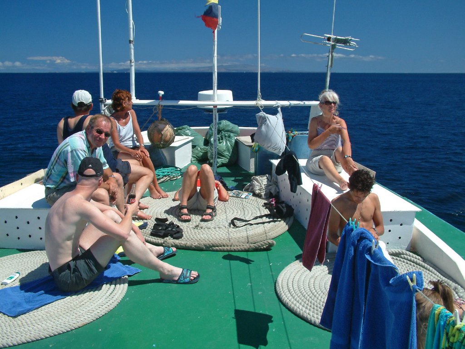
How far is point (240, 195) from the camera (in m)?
5.21
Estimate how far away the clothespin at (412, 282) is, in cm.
146.1
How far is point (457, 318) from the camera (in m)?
1.34
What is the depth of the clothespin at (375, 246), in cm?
186.3
